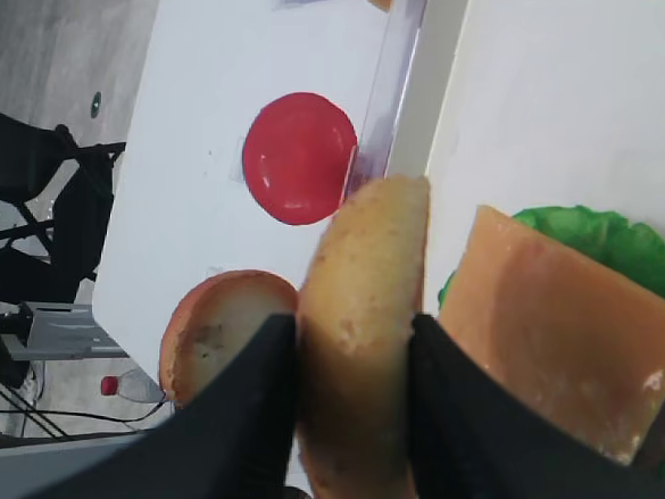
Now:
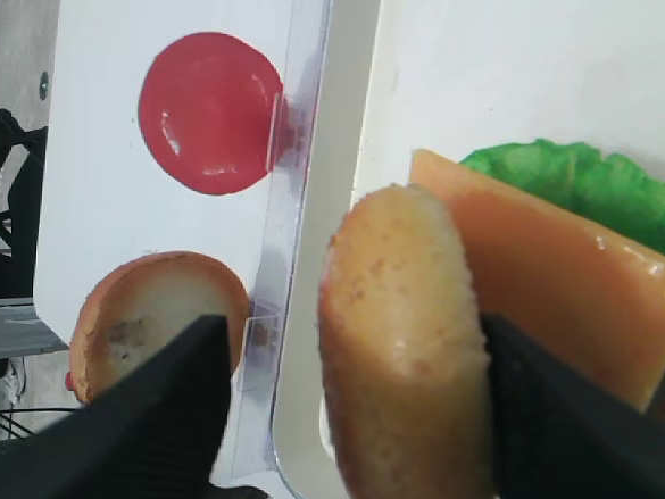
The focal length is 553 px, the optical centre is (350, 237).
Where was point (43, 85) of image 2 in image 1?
[95, 104]
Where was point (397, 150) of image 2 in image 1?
[452, 201]
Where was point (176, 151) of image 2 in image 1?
[267, 187]
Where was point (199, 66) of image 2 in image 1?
[293, 118]
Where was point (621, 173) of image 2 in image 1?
[643, 238]
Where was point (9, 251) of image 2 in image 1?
[48, 259]
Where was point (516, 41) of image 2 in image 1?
[563, 123]
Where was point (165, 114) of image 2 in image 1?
[263, 156]
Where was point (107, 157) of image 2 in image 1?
[181, 182]
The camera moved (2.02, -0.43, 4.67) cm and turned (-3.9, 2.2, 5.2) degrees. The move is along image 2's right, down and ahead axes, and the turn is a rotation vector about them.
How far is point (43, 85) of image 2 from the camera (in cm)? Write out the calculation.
Match in image 1: (95, 104)
Lens distortion: small
Without the rotation = (95, 104) rotated by (3.9, -2.2, -5.2) degrees = (51, 86)
Disparity in x = 51 - 43 = 8 px, too small to triangulate
Depth ≈ 330.1 cm
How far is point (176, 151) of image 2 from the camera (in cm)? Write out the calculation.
Match in image 1: (267, 187)
Lens distortion: small
Without the rotation = (267, 187) rotated by (3.9, -2.2, -5.2) degrees = (238, 157)
Disparity in x = 238 - 176 = 62 px
Pixels from centre = 238 - 350 = -112 px
Depth = (focal length × move right - pixels from centre × move ahead) / disparity = (553 × 2.02 - (-112) × 4.67) / 62 = (1117.06 - (-523.04)) / 62 = 1640.1 / 62 = 26.5 cm
